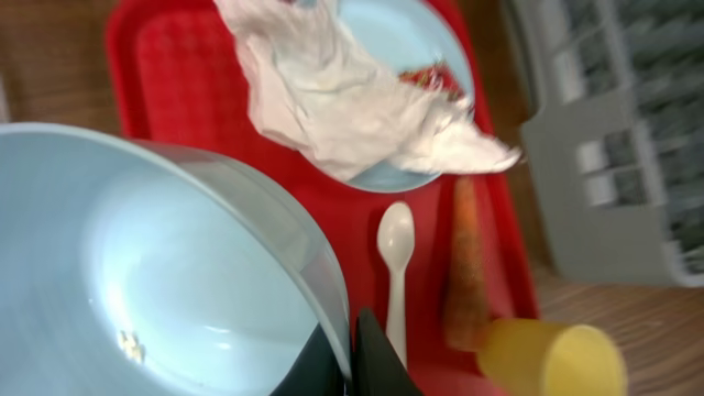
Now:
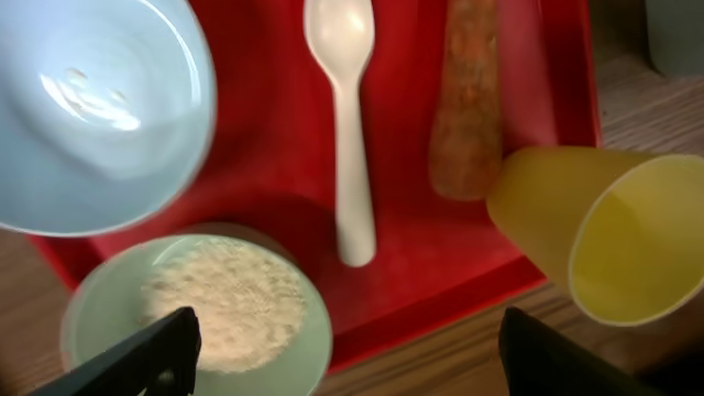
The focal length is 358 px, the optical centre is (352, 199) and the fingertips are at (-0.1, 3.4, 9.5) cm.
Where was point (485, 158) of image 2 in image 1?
[480, 324]
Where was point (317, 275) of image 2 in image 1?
out of view
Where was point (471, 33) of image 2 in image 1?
[467, 250]
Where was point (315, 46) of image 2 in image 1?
[383, 250]
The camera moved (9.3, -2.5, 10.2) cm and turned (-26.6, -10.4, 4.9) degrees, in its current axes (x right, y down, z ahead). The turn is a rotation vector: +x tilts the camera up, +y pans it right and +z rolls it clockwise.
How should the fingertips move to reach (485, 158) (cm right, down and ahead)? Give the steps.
Match in image 1: (480, 324)
Lens distortion: small
With the camera's turn undone = (480, 324) rotated by (26.6, 10.4, -4.9) degrees = (556, 141)
Parallax in x = 556 − 485 = 71 px
Pixels from centre = 556 − 352 = 204 px
Depth = (focal length × move right − pixels from centre × move ahead) / parallax = (358 × 9.3 − 204 × 10.2) / 71 = (3329.4 − 2080.8) / 71 = 1248.6 / 71 = 17.6 cm
Right of the camera = (x − centre x) × depth / focal length = (485 − 352) × 17.6 / 358 = 6.5 cm
Down from the camera = (y − centre y) × depth / focal length = (158 − 199) × 17.6 / 358 = -2.0 cm
From the fingertips = (right, down, depth) − fingertips = (6.5, -2.0, 17.6) − (-0.1, 3.4, 9.5) = (6.6, -5.4, 8.1) cm
Between the fingers? no
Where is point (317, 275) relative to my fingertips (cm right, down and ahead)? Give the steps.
Match in image 1: out of view, so can't triangulate
Estimated depth ≈ 21.7 cm
Right of the camera = (x − centre x) × depth / focal length = (317 − 352) × 21.7 / 358 = -2.1 cm
Down from the camera = (y − centre y) × depth / focal length = (275 − 199) × 21.7 / 358 = 4.6 cm
From the fingertips = (right, down, depth) − fingertips = (-2.1, 4.6, 21.7) − (-0.1, 3.4, 9.5) = (-2.0, 1.2, 12.2) cm
Between the fingers? no
